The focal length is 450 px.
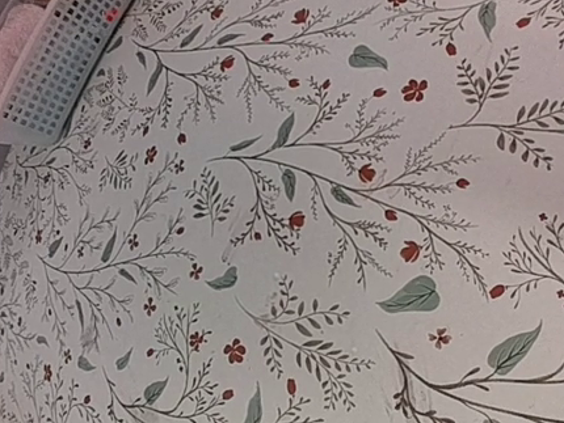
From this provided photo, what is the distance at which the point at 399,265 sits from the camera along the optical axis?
23.6 centimetres

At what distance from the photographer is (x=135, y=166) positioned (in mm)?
394

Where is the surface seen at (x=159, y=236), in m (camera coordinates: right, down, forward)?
(-0.098, 0.019, 0.350)

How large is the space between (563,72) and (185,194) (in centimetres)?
27.7

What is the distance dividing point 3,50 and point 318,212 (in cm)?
40.4

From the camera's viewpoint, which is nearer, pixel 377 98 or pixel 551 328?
pixel 551 328

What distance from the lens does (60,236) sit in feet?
1.457

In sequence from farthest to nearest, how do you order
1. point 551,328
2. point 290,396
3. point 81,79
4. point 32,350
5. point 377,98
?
point 81,79, point 32,350, point 377,98, point 290,396, point 551,328

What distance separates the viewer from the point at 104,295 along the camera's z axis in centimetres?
37.2

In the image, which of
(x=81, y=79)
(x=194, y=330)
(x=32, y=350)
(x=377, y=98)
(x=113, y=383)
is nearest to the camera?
(x=377, y=98)

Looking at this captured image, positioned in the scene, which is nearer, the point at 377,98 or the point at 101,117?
the point at 377,98

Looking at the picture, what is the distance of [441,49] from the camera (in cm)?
25.8

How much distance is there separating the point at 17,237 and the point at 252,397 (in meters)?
0.421

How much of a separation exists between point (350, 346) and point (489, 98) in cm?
16.2

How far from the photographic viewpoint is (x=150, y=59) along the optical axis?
439 millimetres

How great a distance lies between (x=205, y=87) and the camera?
1.217ft

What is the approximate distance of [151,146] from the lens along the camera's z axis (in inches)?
15.39

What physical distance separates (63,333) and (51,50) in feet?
1.011

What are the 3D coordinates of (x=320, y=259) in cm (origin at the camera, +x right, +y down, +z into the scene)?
(2.3, 2.9, 26.4)

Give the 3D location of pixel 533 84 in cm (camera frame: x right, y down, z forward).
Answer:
(14.1, -7.4, 21.9)

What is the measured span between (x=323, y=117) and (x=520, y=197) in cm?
13.8

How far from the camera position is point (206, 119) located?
35.8 centimetres

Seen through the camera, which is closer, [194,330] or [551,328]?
[551,328]
